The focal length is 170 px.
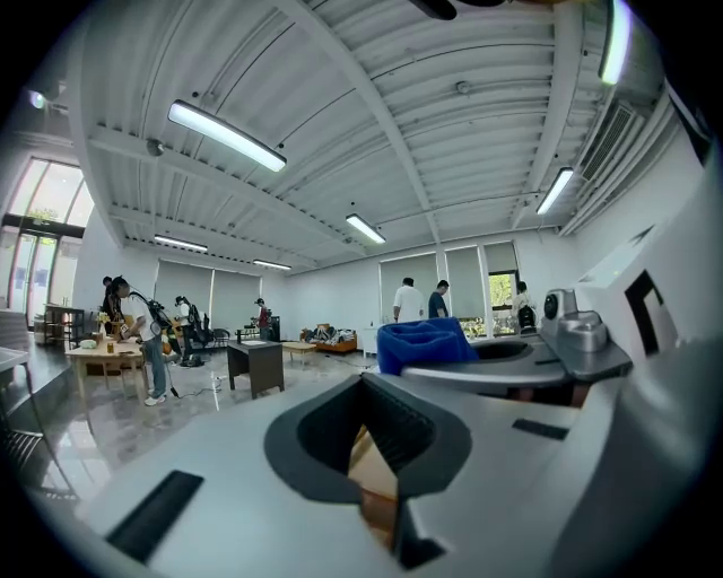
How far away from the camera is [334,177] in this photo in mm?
2054

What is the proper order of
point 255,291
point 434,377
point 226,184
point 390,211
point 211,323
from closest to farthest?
point 434,377, point 226,184, point 390,211, point 211,323, point 255,291

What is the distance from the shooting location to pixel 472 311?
11.818ft

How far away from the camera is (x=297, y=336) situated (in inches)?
219.27

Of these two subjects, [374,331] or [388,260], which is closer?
[374,331]

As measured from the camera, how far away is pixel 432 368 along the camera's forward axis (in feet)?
0.32

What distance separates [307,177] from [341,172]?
469 millimetres

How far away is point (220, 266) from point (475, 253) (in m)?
6.88

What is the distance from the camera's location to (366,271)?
479.8 centimetres

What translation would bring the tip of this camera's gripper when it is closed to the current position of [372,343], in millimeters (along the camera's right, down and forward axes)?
(285, 1241, 3958)

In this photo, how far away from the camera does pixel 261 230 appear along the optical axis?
3.30 meters

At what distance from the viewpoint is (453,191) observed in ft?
7.56

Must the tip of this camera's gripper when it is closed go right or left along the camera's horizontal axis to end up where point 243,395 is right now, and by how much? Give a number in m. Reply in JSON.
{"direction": "left", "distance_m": 1.652}

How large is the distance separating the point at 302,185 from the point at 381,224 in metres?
1.62

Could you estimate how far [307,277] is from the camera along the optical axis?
5604 mm

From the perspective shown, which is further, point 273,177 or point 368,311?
point 368,311

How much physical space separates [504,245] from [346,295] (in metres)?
4.36

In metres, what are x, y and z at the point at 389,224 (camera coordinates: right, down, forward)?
(0.595, -1.379, 3.360)

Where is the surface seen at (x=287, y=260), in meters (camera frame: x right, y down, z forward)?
(-2.179, -0.923, 4.863)

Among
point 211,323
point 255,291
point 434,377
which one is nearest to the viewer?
point 434,377

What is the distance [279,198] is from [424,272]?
3.58 meters

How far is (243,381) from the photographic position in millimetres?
2409

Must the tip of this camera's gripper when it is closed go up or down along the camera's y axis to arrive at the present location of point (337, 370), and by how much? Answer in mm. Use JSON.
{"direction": "down", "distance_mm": 1537}

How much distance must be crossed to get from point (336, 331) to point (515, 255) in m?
5.03

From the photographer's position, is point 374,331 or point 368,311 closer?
point 374,331

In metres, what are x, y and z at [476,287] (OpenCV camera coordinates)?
(2.741, -0.086, 3.600)

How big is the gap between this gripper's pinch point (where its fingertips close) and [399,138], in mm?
2080
